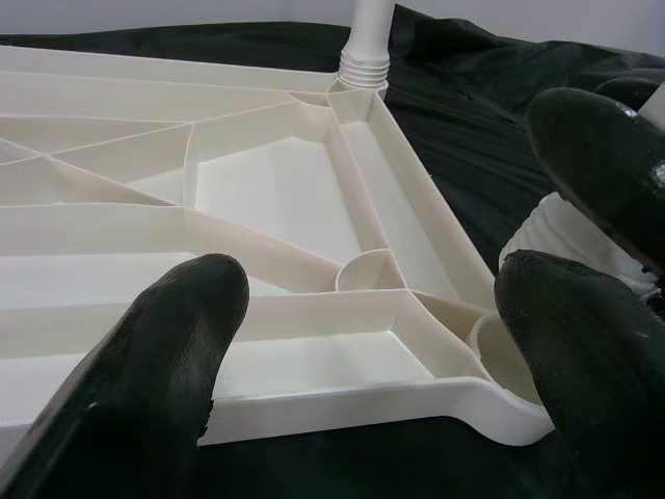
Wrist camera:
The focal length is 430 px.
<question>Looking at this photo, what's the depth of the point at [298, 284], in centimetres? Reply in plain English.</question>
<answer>The camera is separated from the point at [298, 284] by 21 centimetres.</answer>
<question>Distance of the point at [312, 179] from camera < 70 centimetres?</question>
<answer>yes</answer>
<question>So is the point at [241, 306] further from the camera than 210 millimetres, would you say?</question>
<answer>no</answer>
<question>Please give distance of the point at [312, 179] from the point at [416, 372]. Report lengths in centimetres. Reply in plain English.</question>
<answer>The actual distance between the point at [312, 179] and the point at [416, 372] is close to 17 centimetres.</answer>
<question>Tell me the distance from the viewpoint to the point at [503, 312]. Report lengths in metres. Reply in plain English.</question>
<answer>The z-distance from the camera to the point at [503, 312] is 0.10 metres.</answer>
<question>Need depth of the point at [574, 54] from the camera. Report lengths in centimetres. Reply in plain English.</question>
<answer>Seen from the camera, the point at [574, 54] lies at a depth of 53 centimetres.</answer>
